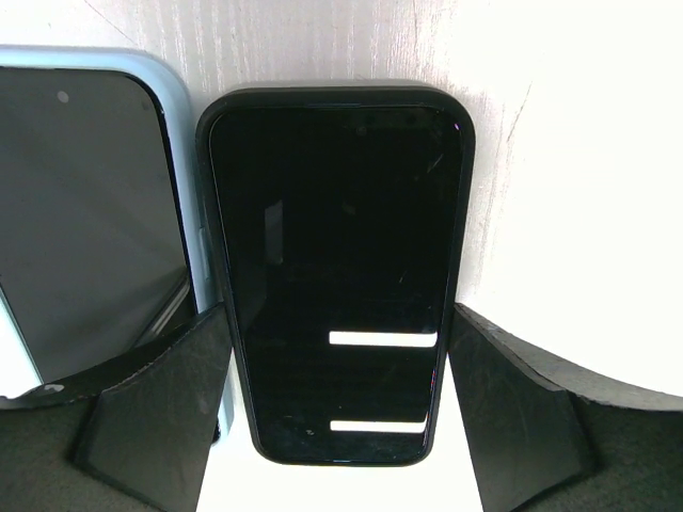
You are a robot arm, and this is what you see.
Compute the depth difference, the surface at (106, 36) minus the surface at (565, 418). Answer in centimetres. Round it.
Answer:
Approximately 4 centimetres
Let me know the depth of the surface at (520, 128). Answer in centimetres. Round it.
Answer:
Approximately 11 centimetres
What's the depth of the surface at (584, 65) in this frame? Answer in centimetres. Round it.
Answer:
Approximately 10 centimetres
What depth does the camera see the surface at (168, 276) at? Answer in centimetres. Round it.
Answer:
Approximately 13 centimetres
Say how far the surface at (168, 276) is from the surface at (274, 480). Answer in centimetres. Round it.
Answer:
Approximately 12 centimetres
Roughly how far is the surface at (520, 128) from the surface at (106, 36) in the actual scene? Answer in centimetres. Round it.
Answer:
Approximately 11 centimetres
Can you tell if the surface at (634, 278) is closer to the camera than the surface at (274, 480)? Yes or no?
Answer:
Yes
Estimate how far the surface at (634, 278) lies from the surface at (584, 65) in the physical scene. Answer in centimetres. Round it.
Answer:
Approximately 7 centimetres
